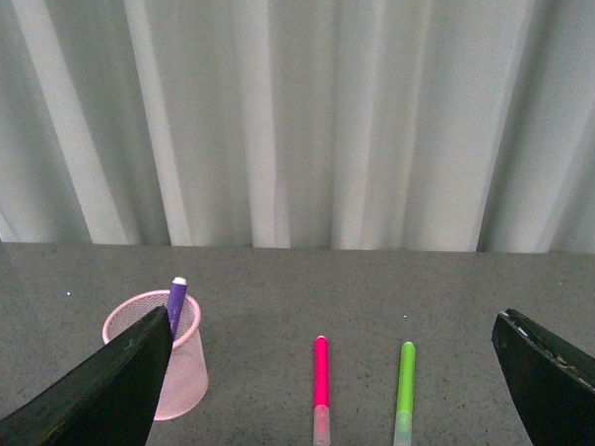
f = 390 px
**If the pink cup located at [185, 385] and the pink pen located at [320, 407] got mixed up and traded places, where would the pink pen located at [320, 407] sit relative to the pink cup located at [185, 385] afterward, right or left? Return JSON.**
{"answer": "left"}

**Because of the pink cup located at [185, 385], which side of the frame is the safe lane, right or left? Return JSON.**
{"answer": "right"}

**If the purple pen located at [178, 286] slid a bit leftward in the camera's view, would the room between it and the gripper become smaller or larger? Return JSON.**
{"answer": "larger"}

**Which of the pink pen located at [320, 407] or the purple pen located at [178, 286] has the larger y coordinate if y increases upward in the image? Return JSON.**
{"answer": "the purple pen"}

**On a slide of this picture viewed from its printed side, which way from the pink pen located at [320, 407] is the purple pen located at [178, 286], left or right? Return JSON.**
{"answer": "left"}

